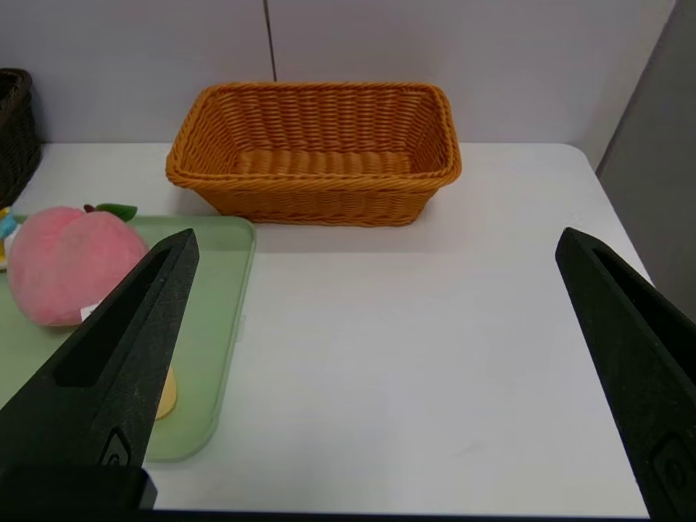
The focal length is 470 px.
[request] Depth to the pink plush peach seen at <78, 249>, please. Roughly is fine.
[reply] 39 cm
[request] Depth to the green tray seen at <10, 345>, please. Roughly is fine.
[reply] 43 cm
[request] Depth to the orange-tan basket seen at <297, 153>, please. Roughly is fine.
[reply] 61 cm
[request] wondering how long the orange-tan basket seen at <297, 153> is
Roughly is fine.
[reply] 29 cm
